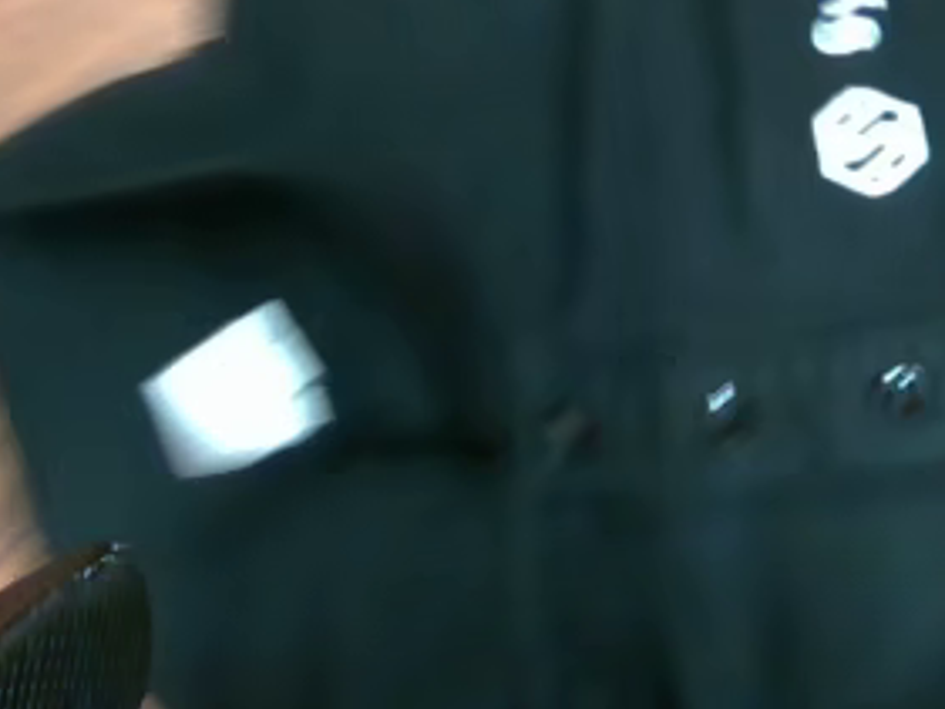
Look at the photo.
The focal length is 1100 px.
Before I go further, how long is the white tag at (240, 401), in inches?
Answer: Roughly 1.5 inches.
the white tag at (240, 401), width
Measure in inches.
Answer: Roughly 1.1 inches.
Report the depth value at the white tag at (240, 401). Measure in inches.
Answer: Roughly 9.2 inches.
